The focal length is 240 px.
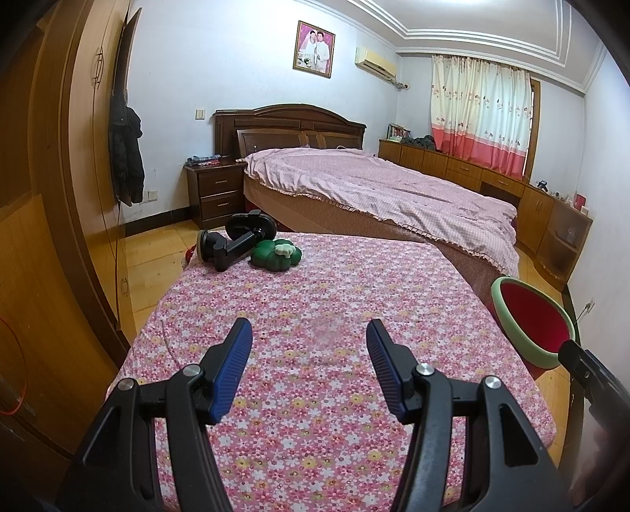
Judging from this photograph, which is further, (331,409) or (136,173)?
(136,173)

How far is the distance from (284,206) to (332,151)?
3.973ft

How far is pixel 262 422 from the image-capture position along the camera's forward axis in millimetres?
196

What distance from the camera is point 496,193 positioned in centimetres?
233.0

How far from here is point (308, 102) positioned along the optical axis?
90.18 inches

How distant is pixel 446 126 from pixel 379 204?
2756 mm

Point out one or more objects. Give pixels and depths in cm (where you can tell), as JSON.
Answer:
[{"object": "hanging black coat", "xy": [126, 158], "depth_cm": 103.7}, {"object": "black suction-cup holder", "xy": [236, 240], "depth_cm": 43.4}, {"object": "pink checked cover", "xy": [394, 193]}, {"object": "dark nightstand", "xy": [217, 193], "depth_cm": 176.1}, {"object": "wooden wardrobe", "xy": [78, 158]}, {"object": "pink flowered cloth", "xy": [315, 315], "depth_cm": 33.7}]

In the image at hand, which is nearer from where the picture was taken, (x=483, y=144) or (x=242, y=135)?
(x=242, y=135)

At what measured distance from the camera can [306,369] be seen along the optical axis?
10.20 inches

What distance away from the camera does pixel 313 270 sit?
0.440 meters

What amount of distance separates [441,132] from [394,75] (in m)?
1.164

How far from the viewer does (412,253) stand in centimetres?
53.2

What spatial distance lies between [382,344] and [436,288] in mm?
380

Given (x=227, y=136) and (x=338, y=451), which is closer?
(x=338, y=451)

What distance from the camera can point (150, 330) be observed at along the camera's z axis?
10.64 inches

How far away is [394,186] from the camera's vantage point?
5.071 feet

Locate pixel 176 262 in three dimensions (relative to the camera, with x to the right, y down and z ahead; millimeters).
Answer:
(-885, 13, 1408)

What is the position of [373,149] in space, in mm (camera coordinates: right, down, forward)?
(942, -1706, 3364)
